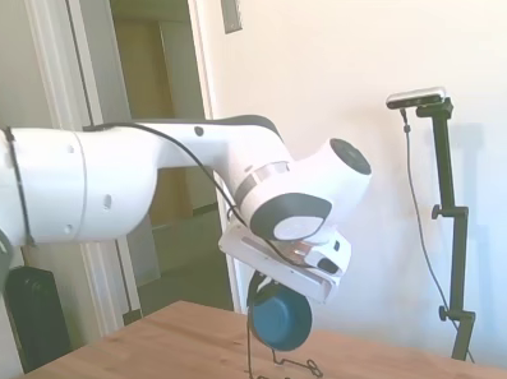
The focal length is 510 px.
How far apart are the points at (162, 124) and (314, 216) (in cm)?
21.1
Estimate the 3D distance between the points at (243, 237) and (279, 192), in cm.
18.9
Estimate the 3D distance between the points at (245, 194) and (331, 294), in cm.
24.8
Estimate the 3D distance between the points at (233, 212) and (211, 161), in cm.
12.0
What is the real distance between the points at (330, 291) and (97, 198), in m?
0.427
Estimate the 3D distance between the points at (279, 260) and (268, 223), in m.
0.176
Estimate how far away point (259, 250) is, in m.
0.773
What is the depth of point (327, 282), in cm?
76.8
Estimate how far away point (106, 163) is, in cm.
45.8
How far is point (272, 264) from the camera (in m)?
0.782
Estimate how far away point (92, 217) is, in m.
0.457
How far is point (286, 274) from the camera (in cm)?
78.6
